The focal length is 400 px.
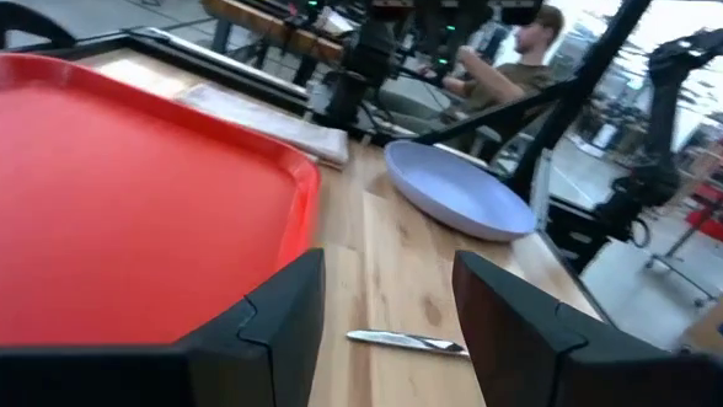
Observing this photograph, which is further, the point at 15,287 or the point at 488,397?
the point at 15,287

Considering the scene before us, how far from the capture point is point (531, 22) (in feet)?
1.44

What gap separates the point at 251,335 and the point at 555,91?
2.439 ft

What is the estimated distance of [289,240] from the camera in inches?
14.25

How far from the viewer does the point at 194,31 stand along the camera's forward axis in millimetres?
3765

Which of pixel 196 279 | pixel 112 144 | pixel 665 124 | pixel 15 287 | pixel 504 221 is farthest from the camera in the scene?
pixel 665 124

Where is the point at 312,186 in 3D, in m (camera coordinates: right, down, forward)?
(-0.054, -0.019, 0.439)

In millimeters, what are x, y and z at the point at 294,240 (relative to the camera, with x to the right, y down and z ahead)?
(-60, 33, 357)

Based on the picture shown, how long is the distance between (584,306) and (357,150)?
393 millimetres

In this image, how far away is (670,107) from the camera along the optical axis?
31.55 inches

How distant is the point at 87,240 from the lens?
277 millimetres

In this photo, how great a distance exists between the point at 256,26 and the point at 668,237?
199.69 inches

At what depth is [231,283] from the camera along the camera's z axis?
298 millimetres

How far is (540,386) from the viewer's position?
0.218ft

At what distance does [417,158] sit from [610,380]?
0.63 metres

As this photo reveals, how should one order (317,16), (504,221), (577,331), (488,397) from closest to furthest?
(577,331) → (488,397) → (504,221) → (317,16)

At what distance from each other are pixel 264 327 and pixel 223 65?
29.31 inches

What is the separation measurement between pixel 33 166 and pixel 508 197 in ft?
2.03

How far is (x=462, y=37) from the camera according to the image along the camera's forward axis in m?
0.42

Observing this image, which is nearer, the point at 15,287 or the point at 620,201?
the point at 15,287

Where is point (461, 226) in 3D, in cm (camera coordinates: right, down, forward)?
(13.0, 3.0, 52.1)

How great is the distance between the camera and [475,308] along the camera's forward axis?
9.1cm

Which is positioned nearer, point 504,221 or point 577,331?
point 577,331
